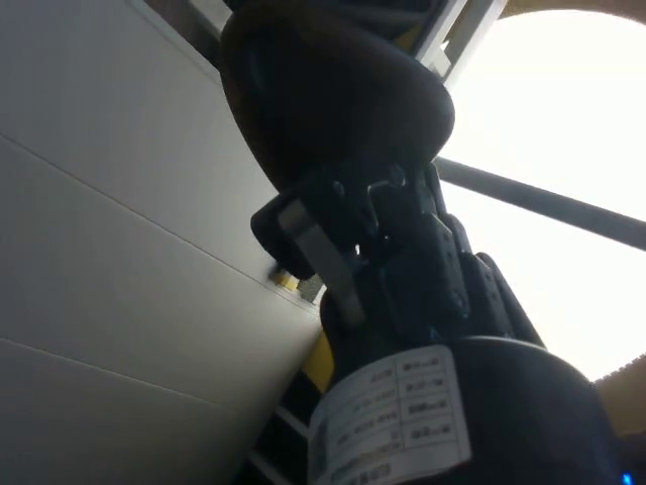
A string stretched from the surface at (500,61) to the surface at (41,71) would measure 1.76 metres.
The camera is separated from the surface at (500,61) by 2.43 metres.
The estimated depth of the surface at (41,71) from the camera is 1.27 metres.
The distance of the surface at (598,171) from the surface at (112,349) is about 1.73 metres.
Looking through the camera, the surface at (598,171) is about 2.20 metres away.
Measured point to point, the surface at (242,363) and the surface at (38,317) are 0.96 metres apart.
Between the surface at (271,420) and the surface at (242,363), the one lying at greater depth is the surface at (271,420).
